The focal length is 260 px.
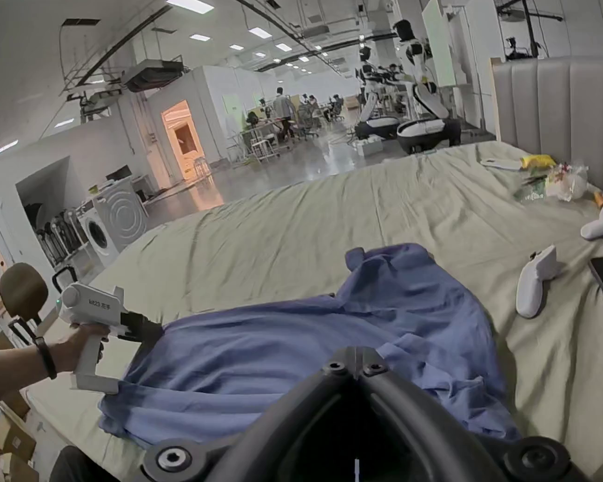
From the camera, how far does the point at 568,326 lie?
0.202m

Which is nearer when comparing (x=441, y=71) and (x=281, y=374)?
(x=281, y=374)

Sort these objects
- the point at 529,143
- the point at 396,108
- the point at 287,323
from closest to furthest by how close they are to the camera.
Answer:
the point at 287,323 → the point at 529,143 → the point at 396,108

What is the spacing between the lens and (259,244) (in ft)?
2.365

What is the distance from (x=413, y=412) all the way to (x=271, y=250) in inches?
24.31

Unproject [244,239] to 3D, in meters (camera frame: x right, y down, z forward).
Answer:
(-0.173, -0.005, 0.791)

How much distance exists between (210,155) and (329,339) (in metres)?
7.696

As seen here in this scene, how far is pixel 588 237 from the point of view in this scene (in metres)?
0.279

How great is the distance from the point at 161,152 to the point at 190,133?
42.72 inches

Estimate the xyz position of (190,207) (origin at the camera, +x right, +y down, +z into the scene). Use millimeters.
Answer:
(-1949, -572, 4392)

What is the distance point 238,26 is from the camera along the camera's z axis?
5824mm

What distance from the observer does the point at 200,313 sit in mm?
530

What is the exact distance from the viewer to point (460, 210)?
0.525m

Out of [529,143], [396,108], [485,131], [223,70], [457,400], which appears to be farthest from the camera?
[223,70]

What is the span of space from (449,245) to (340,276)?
0.713ft

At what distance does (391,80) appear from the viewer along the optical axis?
2.272 metres

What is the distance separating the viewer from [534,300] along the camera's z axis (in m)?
0.251

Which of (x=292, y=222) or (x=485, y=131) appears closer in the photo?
(x=292, y=222)

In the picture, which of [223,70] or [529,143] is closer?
[529,143]

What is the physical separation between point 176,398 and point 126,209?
113.53 inches

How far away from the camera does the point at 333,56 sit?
608.0 cm

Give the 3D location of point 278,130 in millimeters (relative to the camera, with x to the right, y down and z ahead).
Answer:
(-650, -2703, 6174)

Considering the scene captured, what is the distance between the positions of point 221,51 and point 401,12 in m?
5.027
